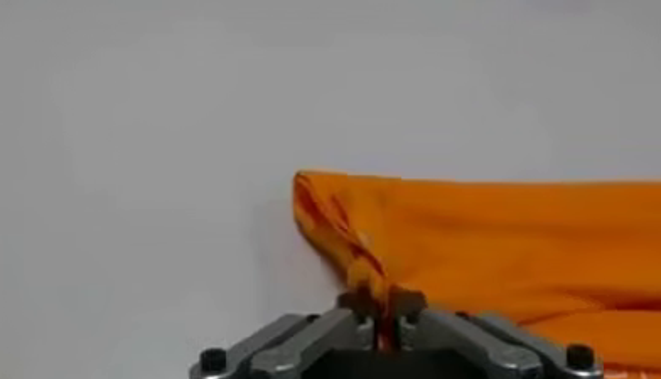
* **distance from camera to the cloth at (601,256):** 27.5 cm
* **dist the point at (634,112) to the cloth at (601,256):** 16.4 cm
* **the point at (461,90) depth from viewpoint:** 37.8 cm
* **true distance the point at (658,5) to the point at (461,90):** 32.2 cm
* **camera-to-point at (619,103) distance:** 39.1 cm
